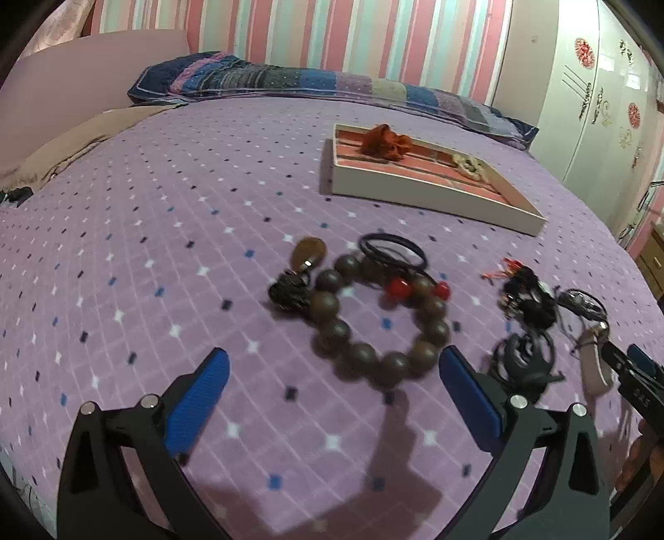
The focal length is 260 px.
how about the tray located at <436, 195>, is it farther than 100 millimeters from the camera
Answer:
Yes.
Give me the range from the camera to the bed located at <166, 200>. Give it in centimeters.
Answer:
23.3
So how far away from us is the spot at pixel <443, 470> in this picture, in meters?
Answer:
0.099
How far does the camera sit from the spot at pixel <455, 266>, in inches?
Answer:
8.3
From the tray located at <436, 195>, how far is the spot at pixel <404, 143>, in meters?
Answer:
0.191
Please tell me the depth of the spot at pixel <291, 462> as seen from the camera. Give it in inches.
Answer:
3.9
